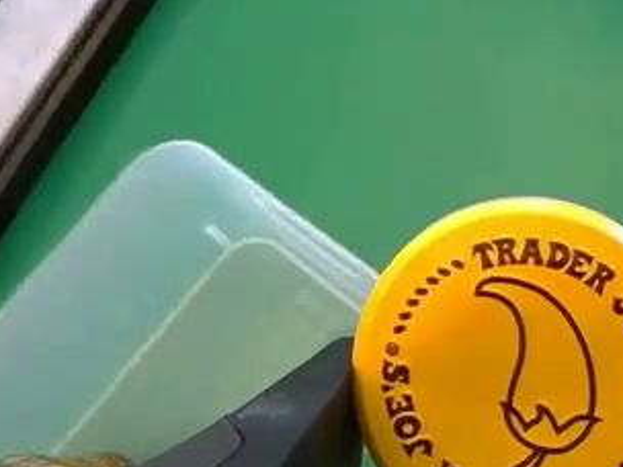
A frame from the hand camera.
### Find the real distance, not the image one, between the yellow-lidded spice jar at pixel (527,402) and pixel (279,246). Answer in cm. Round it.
Approximately 26 cm.

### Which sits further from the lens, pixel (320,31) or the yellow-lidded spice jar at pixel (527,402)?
Pixel (320,31).

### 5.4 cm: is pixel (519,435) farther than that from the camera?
Yes.

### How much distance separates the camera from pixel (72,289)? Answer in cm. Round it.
Approximately 30 cm.

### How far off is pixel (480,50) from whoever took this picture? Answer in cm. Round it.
Approximately 35 cm.

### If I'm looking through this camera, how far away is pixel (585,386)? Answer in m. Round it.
Approximately 0.08 m.

